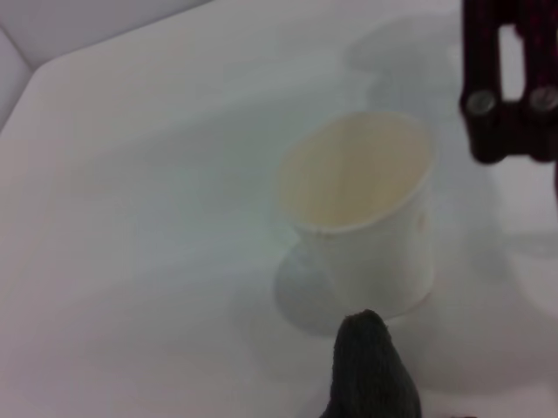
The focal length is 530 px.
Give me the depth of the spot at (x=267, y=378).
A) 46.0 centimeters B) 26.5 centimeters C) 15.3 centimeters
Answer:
B) 26.5 centimeters
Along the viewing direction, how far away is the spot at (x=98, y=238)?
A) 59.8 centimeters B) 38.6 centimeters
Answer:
B) 38.6 centimeters
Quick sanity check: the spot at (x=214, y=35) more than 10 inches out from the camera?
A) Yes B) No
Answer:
A) Yes
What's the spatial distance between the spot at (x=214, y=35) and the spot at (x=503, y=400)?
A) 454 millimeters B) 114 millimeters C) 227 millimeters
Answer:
A) 454 millimeters
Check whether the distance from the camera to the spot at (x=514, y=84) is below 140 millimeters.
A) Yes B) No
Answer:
B) No
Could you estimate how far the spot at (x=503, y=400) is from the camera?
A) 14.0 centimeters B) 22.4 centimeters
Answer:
B) 22.4 centimeters
